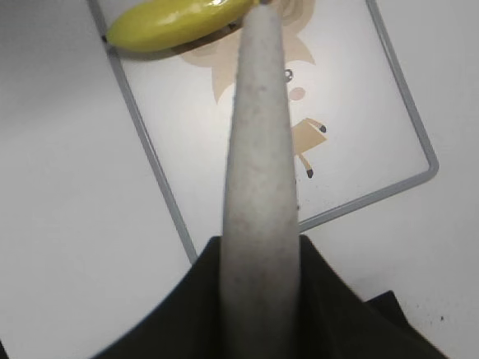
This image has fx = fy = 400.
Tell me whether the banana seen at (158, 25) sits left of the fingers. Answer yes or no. yes
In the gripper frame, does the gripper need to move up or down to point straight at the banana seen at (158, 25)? up
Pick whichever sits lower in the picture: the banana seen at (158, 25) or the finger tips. the finger tips
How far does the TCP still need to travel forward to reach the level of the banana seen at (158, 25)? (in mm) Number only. 239
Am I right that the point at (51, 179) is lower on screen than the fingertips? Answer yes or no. no
